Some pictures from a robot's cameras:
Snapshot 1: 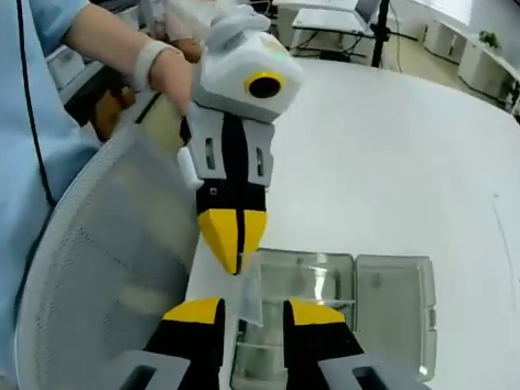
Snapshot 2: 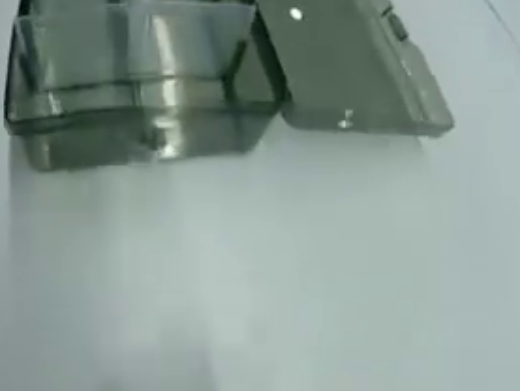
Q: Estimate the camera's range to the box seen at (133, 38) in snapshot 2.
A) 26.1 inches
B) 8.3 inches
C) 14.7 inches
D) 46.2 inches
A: B) 8.3 inches
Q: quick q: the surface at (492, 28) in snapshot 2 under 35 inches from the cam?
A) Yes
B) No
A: A) Yes
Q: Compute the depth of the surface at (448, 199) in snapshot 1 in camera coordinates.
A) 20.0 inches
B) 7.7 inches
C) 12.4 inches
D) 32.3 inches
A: C) 12.4 inches
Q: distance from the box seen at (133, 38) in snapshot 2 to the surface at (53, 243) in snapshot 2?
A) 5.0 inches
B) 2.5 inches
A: A) 5.0 inches
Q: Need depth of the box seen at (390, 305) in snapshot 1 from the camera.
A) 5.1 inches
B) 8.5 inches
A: B) 8.5 inches
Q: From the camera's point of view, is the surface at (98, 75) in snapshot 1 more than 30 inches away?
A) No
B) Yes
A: B) Yes
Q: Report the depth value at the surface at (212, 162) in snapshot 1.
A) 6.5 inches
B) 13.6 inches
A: A) 6.5 inches
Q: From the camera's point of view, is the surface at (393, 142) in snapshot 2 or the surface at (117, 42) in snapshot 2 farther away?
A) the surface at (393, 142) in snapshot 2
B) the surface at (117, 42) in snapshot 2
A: A) the surface at (393, 142) in snapshot 2
